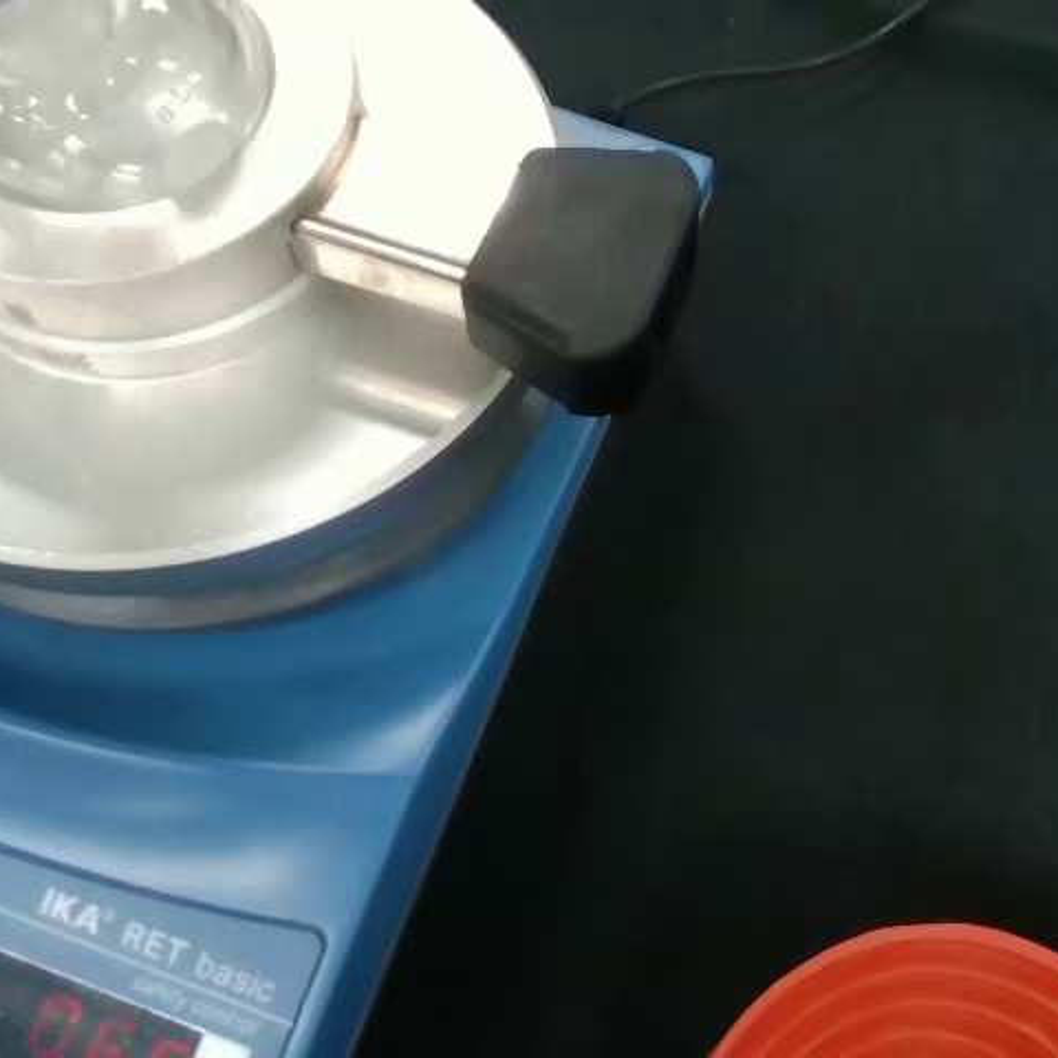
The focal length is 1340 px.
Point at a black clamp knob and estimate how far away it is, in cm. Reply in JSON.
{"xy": [585, 274], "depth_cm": 20.2}
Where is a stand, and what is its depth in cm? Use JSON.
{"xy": [942, 1003], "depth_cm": 24.0}
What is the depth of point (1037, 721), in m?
0.300
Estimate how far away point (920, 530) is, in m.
0.319
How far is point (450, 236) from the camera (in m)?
0.213
